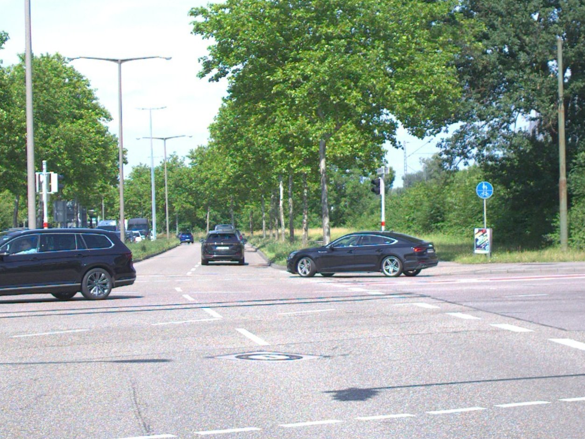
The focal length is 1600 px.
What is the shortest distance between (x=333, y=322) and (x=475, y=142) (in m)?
43.6

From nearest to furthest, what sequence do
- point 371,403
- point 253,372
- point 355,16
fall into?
point 371,403, point 253,372, point 355,16

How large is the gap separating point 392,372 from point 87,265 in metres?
17.5

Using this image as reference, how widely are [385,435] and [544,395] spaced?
9.00 feet

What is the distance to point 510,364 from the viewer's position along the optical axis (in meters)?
16.2

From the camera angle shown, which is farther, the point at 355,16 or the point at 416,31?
the point at 416,31

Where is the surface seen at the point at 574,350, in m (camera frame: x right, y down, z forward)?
(3.13, 1.45, 17.88)

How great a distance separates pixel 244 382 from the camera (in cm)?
1432

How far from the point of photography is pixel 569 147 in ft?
216

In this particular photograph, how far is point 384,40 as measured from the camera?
58.0 metres

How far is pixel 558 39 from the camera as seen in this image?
6322 centimetres

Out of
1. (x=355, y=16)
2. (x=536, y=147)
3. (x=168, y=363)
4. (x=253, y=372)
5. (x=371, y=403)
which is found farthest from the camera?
(x=536, y=147)

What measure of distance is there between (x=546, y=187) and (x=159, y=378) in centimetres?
5384

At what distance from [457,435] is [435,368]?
4.78m

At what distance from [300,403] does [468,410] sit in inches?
53.0

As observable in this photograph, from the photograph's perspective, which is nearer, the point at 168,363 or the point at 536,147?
the point at 168,363

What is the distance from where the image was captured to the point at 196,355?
56.9 feet

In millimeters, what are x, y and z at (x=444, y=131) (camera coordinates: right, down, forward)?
(5527, -3159, 58348)

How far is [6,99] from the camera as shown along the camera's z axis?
252 feet

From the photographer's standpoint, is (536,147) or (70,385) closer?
(70,385)

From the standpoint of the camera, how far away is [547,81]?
63398 millimetres

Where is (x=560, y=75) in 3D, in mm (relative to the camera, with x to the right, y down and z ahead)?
(10588, -5651, 63640)

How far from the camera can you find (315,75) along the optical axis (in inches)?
2291
